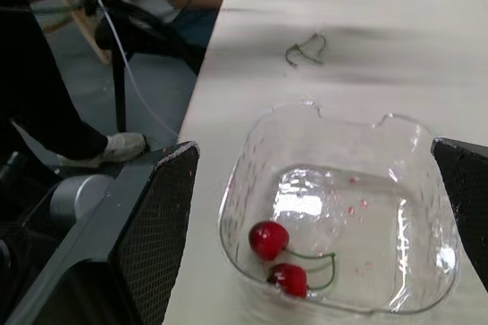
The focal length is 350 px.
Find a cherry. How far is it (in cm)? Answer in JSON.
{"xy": [289, 276], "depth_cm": 25.1}
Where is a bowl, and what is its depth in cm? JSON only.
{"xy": [356, 193], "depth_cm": 31.5}
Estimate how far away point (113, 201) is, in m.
0.064
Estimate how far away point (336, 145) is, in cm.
32.1
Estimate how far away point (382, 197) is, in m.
0.311
